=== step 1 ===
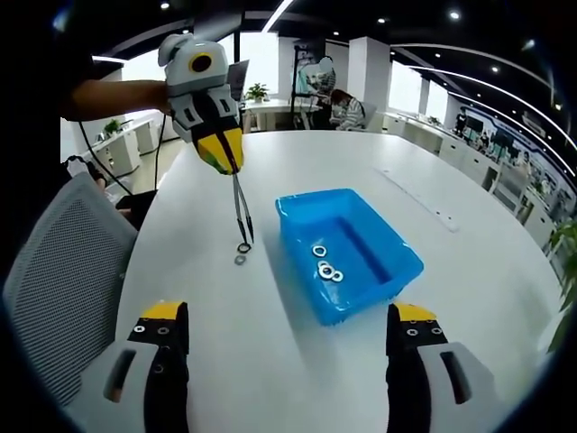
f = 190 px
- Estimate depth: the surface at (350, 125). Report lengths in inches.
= 77.4
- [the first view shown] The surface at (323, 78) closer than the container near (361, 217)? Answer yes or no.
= no
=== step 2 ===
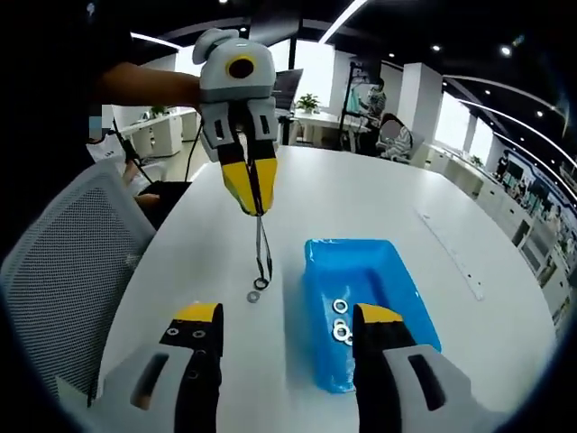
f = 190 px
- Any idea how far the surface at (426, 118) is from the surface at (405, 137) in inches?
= 91.6
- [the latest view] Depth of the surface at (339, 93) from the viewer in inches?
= 133.2
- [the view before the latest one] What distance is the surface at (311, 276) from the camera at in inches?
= 6.8
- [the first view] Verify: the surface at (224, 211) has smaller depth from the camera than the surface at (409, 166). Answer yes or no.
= yes
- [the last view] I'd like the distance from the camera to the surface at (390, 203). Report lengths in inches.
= 17.4
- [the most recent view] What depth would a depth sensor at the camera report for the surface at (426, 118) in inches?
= 111.9
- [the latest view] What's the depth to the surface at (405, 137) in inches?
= 67.5
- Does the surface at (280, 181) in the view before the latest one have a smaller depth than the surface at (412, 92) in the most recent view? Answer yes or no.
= yes
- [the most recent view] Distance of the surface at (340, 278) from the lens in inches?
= 9.5
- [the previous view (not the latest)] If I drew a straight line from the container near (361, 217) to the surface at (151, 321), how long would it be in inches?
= 10.5
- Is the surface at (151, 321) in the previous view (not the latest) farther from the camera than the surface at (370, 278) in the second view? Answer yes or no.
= no
